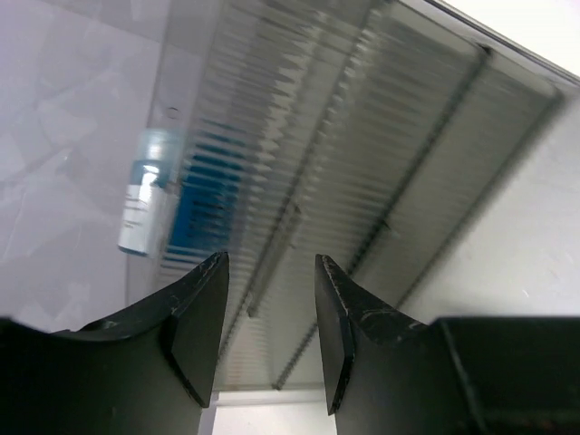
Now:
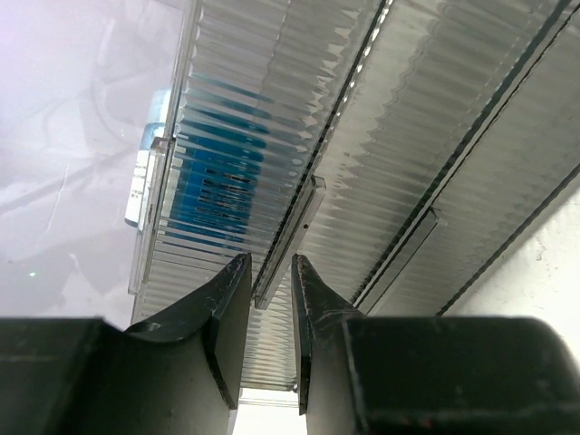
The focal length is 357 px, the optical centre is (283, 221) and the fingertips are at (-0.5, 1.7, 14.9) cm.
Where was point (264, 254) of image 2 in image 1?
[249, 270]
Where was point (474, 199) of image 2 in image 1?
[418, 214]
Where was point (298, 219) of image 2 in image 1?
[283, 240]
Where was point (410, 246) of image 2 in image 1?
[373, 255]
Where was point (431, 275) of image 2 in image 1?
[390, 276]
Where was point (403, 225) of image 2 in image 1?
[365, 238]
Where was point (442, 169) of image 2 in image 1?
[392, 192]
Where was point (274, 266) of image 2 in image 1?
[262, 283]
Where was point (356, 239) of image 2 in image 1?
[329, 252]
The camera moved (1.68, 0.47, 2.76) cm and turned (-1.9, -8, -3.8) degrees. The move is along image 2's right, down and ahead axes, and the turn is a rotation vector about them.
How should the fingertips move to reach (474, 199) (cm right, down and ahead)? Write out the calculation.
Same point in image 1: (418, 214)
Lens distortion: small
Without the rotation = (418, 214) rotated by (1.9, 8, 3.8) degrees = (479, 213)
Parallax in y = 213 - 199 = 14 px
Pixels from centre = 213 - 221 = -8 px
Depth = (focal length * move down - pixels from centre * move ahead) / parallax = (357 * 0.47 - (-8) * 2.76) / 14 = (167.79 - (-22.08)) / 14 = 189.87 / 14 = 13.6 cm
Right of the camera = (x - centre x) * depth / focal length = (474 - 283) * 13.6 / 357 = 7.3 cm
Down from the camera = (y - centre y) * depth / focal length = (199 - 221) * 13.6 / 357 = -0.8 cm
From the fingertips = (right, down, depth) - fingertips = (7.3, -0.8, 13.6) - (-0.5, 1.7, 14.9) = (7.8, -2.5, -1.3) cm
If I closed now, would that point be between the fingertips? no
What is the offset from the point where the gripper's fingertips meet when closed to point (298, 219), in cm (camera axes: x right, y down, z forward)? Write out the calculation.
Same point in image 1: (283, 240)
Lens distortion: small
Without the rotation = (283, 240) rotated by (1.9, 8, 3.8) degrees = (332, 230)
Parallax in x = 332 - 298 = 34 px
Pixels from centre = 332 - 283 = 49 px
Depth = (focal length * move right - pixels from centre * move ahead) / parallax = (357 * 1.68 - 49 * 2.76) / 34 = (599.76 - 135.24) / 34 = 464.52 / 34 = 13.7 cm
Right of the camera = (x - centre x) * depth / focal length = (298 - 283) * 13.7 / 357 = 0.6 cm
Down from the camera = (y - centre y) * depth / focal length = (219 - 221) * 13.7 / 357 = -0.1 cm
From the fingertips = (right, down, depth) - fingertips = (0.6, -0.1, 13.7) - (-0.5, 1.7, 14.9) = (1.1, -1.8, -1.2) cm
If I closed now, would that point be between the fingertips? no
